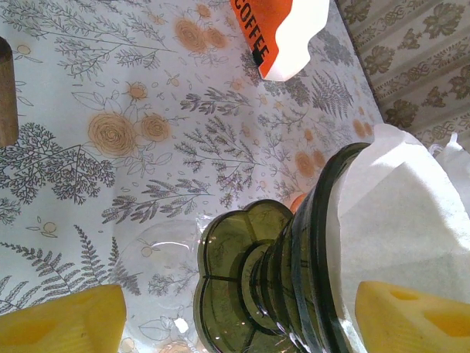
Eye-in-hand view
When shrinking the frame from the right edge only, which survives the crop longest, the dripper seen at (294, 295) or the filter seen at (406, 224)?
the dripper

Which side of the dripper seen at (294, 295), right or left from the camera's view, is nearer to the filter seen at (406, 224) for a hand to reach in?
right

